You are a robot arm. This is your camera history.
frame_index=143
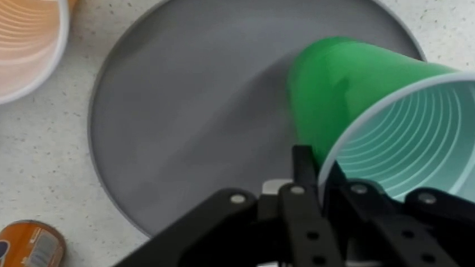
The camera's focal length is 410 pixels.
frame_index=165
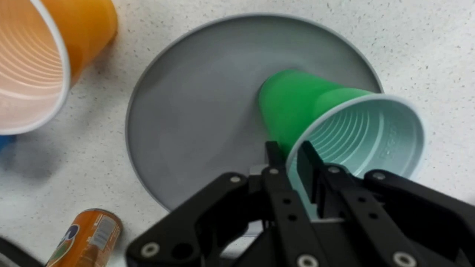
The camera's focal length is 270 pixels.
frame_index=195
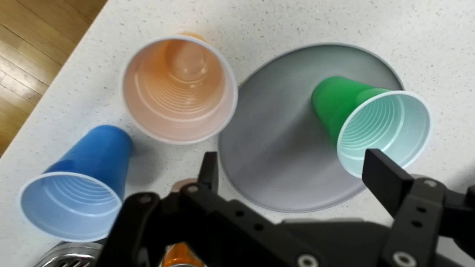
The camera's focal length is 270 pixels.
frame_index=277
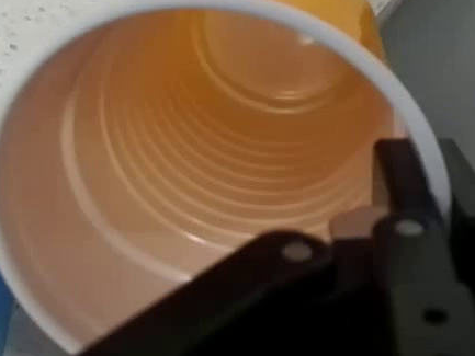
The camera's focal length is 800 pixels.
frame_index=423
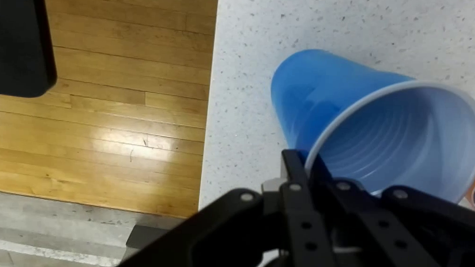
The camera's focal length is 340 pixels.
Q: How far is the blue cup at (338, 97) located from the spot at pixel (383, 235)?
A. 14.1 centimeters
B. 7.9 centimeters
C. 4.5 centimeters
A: B. 7.9 centimeters
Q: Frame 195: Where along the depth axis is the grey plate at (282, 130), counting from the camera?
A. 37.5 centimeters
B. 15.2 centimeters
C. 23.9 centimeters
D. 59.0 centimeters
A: A. 37.5 centimeters
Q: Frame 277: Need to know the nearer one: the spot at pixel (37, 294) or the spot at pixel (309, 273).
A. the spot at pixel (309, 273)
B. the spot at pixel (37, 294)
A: A. the spot at pixel (309, 273)
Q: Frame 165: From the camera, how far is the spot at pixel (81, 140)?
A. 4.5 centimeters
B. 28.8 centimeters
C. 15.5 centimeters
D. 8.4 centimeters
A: B. 28.8 centimeters
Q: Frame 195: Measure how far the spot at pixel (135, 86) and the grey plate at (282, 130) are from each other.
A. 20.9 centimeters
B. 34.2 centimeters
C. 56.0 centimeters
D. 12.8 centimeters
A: A. 20.9 centimeters
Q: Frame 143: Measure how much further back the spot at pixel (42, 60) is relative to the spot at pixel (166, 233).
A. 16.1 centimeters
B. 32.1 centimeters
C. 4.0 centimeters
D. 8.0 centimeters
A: D. 8.0 centimeters
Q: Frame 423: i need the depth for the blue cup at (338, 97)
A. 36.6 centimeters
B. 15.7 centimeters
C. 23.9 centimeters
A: B. 15.7 centimeters
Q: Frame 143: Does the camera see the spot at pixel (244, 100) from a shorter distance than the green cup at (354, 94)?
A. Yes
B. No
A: B. No
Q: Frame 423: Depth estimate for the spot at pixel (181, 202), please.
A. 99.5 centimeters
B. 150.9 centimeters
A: B. 150.9 centimeters
